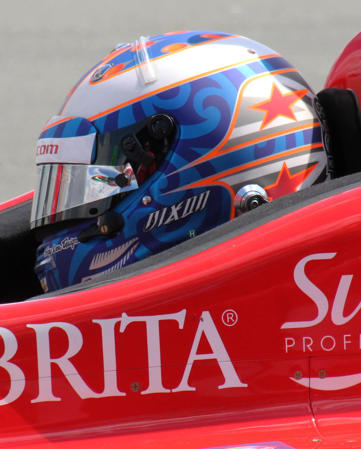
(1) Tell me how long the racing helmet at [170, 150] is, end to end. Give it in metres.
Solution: approximately 0.305 metres
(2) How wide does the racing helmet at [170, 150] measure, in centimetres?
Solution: approximately 20.1 centimetres
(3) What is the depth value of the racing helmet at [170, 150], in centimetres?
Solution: approximately 75.7 centimetres
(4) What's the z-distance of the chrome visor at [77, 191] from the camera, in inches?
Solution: approximately 30.2 inches
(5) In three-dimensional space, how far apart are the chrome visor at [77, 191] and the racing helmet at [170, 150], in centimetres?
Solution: approximately 10.1 centimetres
